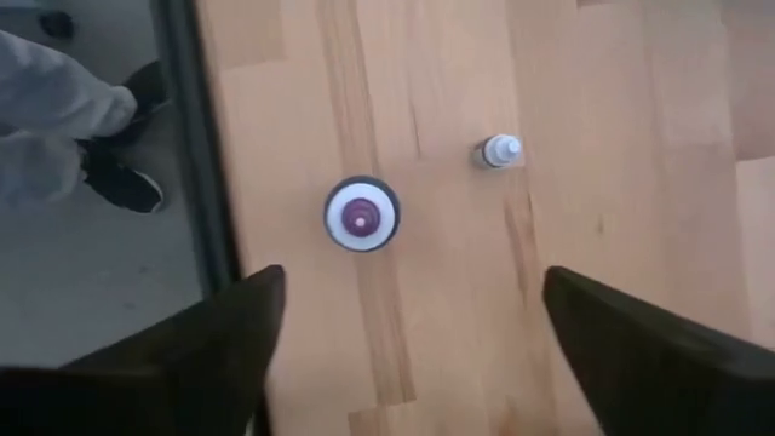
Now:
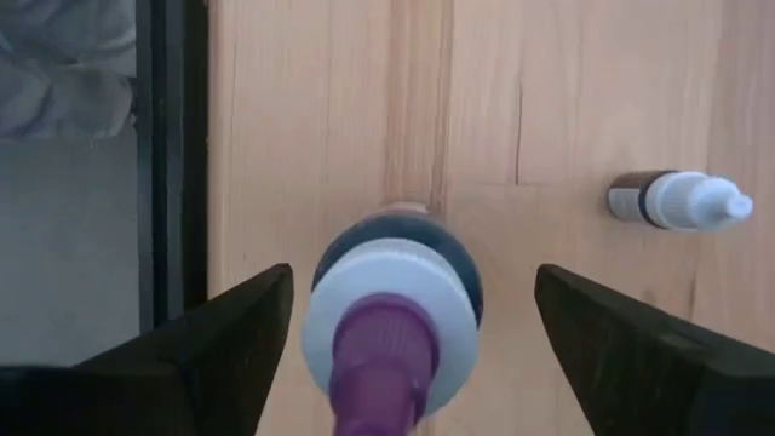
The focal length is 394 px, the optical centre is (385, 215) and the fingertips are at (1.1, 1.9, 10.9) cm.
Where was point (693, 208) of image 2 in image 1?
[498, 153]
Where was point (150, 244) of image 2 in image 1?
[201, 237]
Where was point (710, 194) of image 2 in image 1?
[502, 144]
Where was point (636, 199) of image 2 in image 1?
[481, 154]
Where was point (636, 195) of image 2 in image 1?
[480, 152]
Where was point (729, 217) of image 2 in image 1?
[514, 153]
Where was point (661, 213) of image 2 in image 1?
[491, 159]
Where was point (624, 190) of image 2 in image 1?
[478, 151]
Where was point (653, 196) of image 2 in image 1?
[486, 151]
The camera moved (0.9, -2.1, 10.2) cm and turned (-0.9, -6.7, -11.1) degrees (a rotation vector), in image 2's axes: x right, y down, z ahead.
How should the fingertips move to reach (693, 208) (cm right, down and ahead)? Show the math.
Match in image 1: (498, 153)
Lens distortion: small
With the camera's turn undone = (498, 153) rotated by (0.9, 6.7, 11.1) degrees = (561, 172)
Disparity in x = 561 − 693 = -132 px
Pixels from centre = 561 − 385 = 176 px
Depth = (focal length × move right − pixels from centre × move ahead) / disparity = (394 × 0.9 − 176 × 10.2) / (-132) = (354.6 − 1795.2) / (-132) = -1440.6 / (-132) = 10.9 cm
Right of the camera = (x − centre x) × depth / focal length = (693 − 385) × 10.9 / 394 = 8.5 cm
Down from the camera = (y − centre y) × depth / focal length = (208 − 215) × 10.9 / 394 = -0.2 cm
Offset = (right, down, depth) − fingertips = (8.5, -0.2, 10.9) − (1.1, 1.9, 10.9) = (7.4, -2.1, 0.0) cm
If I closed now, would that point be between the fingertips? no
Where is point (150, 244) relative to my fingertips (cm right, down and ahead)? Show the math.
Match in image 1: (201, 237)
Lens distortion: small
With the camera's turn undone = (201, 237) rotated by (0.9, 6.7, 11.1) degrees = (254, 200)
Disparity in x = 254 − 150 = 104 px
Pixels from centre = 254 − 385 = -131 px
Depth = (focal length × move right − pixels from centre × move ahead) / disparity = (394 × 0.9 − (-131) × 10.2) / 104 = (354.6 − (-1336.2)) / 104 = 1690.8 / 104 = 16.3 cm
Right of the camera = (x − centre x) × depth / focal length = (150 − 385) × 16.3 / 394 = -9.7 cm
Down from the camera = (y − centre y) × depth / focal length = (244 − 215) × 16.3 / 394 = 1.2 cm
Offset = (right, down, depth) − fingertips = (-9.7, 1.2, 16.3) − (1.1, 1.9, 10.9) = (-10.8, -0.7, 5.4) cm
If I closed now, would that point be between the fingertips? no
